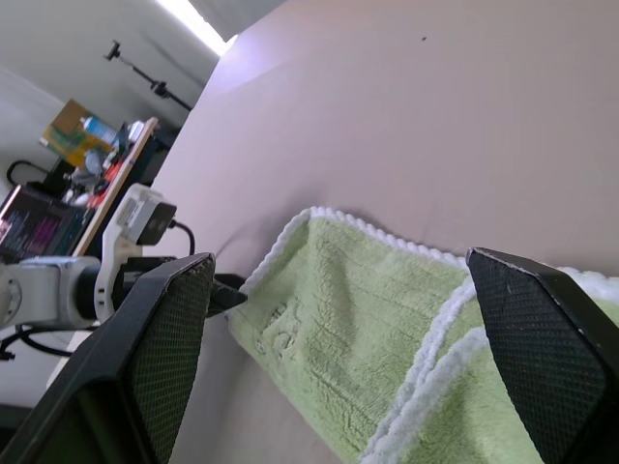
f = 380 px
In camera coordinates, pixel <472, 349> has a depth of 171 mm.
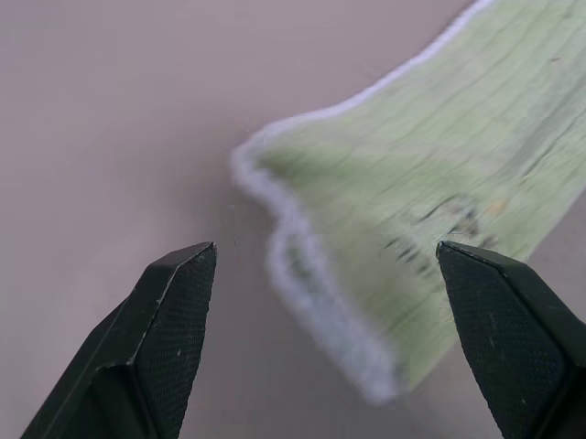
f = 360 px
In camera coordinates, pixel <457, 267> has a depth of 92 mm.
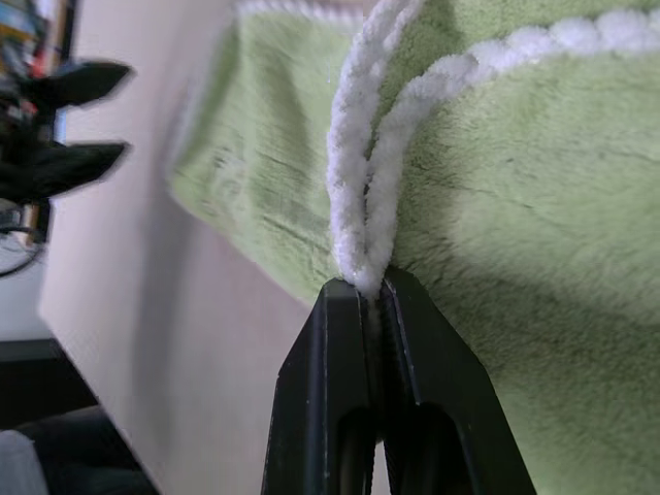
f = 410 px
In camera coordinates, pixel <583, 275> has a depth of 77 mm.
